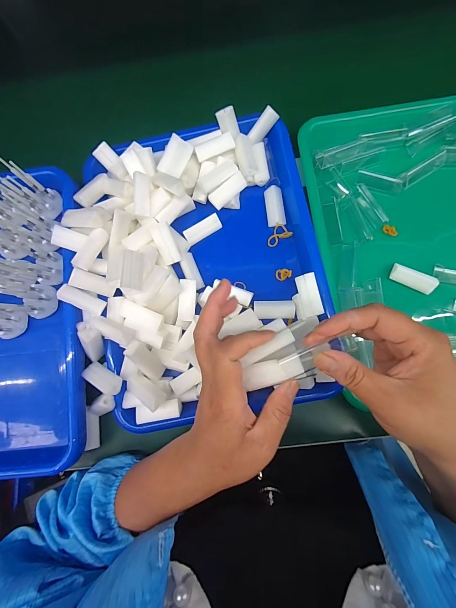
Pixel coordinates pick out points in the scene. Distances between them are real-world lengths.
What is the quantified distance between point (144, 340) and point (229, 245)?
0.489ft

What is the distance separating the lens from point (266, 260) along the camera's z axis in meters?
0.333

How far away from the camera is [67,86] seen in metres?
1.152

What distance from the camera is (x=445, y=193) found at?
13.13 inches

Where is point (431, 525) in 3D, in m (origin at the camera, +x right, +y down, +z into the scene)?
(0.140, 0.153, 0.192)

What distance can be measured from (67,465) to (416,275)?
0.417 meters

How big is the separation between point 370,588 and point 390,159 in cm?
40.2

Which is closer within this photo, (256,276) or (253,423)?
(253,423)

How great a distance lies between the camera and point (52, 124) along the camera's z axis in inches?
45.77

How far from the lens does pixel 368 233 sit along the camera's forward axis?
32.5cm

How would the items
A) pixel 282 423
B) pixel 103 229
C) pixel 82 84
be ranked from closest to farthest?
pixel 282 423 < pixel 103 229 < pixel 82 84

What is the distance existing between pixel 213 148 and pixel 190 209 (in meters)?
0.073

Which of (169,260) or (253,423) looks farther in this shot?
(169,260)

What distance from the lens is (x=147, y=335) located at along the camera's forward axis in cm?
29.0

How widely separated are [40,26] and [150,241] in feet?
3.879

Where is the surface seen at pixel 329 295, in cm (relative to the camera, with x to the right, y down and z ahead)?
(10.8, -0.9, 29.4)

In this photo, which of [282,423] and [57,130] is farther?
[57,130]

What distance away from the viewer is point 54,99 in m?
1.142

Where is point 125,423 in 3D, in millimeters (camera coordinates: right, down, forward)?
(-107, 124, 288)

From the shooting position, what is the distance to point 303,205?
1.040 ft

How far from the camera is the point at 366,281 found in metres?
0.314

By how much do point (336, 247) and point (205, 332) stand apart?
0.211m

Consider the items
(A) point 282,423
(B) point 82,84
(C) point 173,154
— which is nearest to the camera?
(A) point 282,423
